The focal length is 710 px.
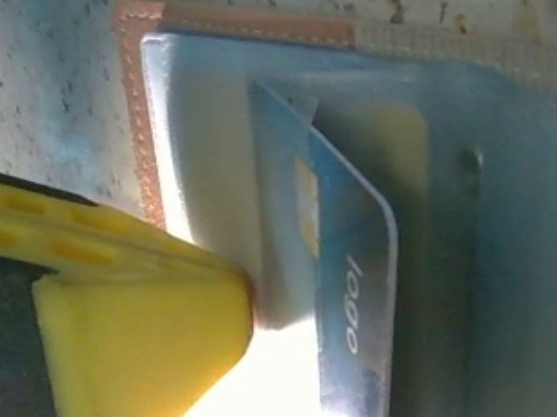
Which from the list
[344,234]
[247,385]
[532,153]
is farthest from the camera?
[247,385]

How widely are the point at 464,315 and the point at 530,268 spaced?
0.047 ft

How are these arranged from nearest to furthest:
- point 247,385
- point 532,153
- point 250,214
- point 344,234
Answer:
1. point 532,153
2. point 344,234
3. point 250,214
4. point 247,385

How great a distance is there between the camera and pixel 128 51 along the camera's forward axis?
0.149m

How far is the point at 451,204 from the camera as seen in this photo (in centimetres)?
9.1

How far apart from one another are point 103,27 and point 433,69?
0.285 ft

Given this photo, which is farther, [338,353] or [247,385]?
[247,385]

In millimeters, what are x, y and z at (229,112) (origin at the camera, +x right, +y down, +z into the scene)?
(-8, -16, 126)

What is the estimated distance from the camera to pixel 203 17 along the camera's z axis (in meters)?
0.126

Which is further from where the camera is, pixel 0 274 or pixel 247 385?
pixel 247 385

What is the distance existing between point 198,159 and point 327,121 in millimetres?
40

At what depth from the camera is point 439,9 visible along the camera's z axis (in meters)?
0.089

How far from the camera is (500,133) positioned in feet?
0.275

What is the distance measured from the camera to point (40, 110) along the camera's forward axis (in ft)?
0.632

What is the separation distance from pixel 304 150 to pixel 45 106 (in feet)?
0.337

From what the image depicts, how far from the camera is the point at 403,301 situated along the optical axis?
9.9cm

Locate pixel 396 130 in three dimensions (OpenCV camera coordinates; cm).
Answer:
(1.6, -1.0, 9.5)

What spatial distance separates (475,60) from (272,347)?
0.242 ft

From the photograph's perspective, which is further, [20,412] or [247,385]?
[247,385]

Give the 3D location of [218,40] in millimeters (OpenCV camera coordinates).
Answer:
(-10, -28, 122)

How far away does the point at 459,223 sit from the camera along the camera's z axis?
0.091m

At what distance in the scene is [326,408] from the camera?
0.117 metres

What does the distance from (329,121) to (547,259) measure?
0.038 metres
